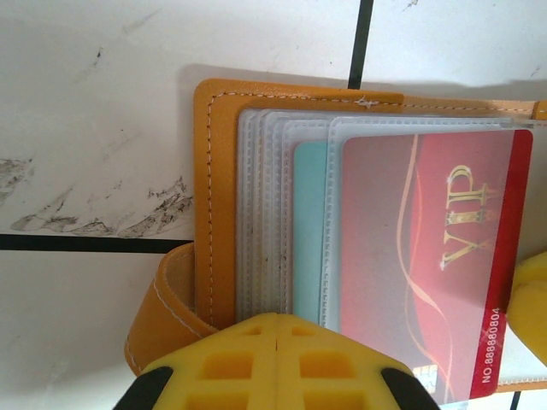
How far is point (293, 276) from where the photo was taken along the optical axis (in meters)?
0.087

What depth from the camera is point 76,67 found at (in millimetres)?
75

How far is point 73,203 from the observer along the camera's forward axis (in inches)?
3.18

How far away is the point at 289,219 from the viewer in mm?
84

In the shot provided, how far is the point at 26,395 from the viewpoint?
3.42 inches

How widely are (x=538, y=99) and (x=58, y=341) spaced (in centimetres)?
16.4

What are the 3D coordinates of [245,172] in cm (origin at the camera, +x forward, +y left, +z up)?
(8.3, 0.6, 0.8)

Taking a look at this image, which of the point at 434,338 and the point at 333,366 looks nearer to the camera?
the point at 333,366

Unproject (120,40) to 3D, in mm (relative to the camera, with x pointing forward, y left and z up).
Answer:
(77, 35, 38)

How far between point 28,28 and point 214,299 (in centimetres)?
7.4

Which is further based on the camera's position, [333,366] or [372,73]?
[372,73]

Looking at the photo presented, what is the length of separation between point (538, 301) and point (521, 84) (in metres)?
0.070

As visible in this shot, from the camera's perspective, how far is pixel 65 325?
0.283 ft

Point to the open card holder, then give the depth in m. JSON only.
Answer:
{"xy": [218, 214], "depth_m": 0.085}

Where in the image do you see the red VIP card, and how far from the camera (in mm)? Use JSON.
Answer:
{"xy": [427, 257], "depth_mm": 92}

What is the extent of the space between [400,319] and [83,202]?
0.291 ft

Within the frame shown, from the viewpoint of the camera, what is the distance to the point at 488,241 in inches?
3.72

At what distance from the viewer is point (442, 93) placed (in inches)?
4.06
